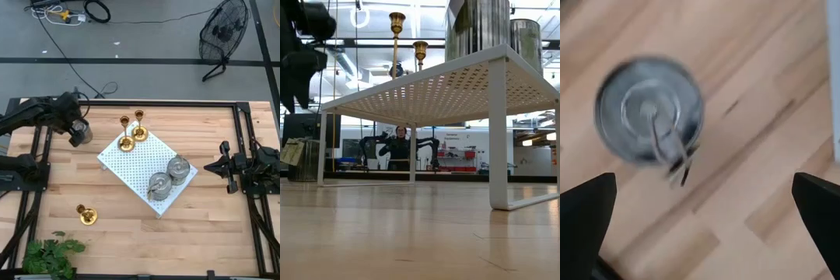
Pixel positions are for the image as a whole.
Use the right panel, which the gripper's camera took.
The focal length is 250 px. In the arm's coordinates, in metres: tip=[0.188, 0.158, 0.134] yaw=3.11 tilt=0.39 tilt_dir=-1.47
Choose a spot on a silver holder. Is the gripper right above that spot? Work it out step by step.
Silver holder: pixel (649, 109)
Going straight down, the gripper lands at: (703, 167)
Error right in the picture ~ -0.037 m
Error up in the picture ~ 0.045 m
Picture right, in the arm's axes = (cos(yaw), sin(yaw)) = (cos(3.11), sin(3.11)) = (-1.000, 0.032)
Picture up, in the arm's axes = (-sin(yaw), cos(yaw)) = (-0.032, -1.000)
Move = error right * picture right + error up * picture up = -0.037 * (-1.000, 0.032) + 0.045 * (-0.032, -1.000) = (0.036, -0.046) m
Goal = tip + move = (0.188, 0.158) + (0.036, -0.046) = (0.224, 0.112) m
Length of the move = sqrt(0.036**2 + (-0.046)**2) = 0.058 m
Lined up (within 0.02 m)? 0.058 >= 0.02, so no
